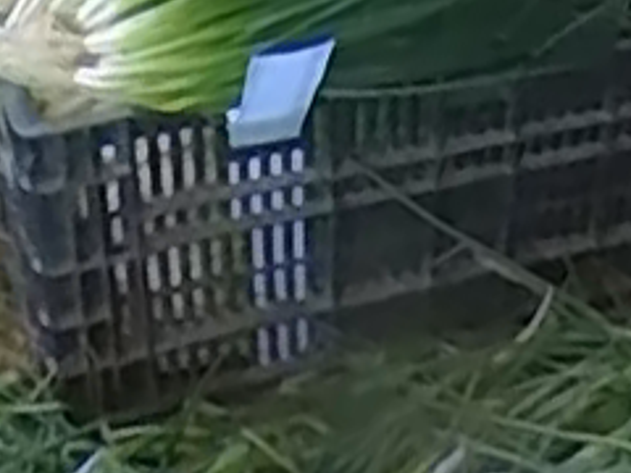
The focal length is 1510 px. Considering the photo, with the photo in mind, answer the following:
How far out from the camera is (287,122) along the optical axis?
0.931 meters

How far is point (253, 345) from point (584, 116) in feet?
0.893

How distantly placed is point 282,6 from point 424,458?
0.296m

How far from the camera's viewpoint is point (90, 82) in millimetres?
932

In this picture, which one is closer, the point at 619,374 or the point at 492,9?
the point at 619,374

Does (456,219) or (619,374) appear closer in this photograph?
(619,374)

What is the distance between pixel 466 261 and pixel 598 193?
0.372 feet

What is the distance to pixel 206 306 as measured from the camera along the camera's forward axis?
3.289 ft

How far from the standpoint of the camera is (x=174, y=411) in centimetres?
98.6

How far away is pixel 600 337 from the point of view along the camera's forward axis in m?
0.929

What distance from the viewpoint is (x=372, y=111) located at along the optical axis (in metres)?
0.942

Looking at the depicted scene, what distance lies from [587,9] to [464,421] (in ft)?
0.999

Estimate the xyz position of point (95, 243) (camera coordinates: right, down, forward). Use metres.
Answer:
(-0.136, 0.004, 0.931)

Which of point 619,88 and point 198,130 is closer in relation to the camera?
point 198,130

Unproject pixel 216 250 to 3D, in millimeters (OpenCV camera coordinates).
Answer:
(-64, 9, 980)

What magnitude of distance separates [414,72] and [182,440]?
276 millimetres

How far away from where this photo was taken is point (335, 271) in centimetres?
102.4

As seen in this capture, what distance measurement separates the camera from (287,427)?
3.093 ft

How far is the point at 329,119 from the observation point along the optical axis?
3.087ft

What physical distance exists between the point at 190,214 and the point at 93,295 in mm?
80

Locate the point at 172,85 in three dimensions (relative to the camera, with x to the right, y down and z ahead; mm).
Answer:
(-89, -94, 928)
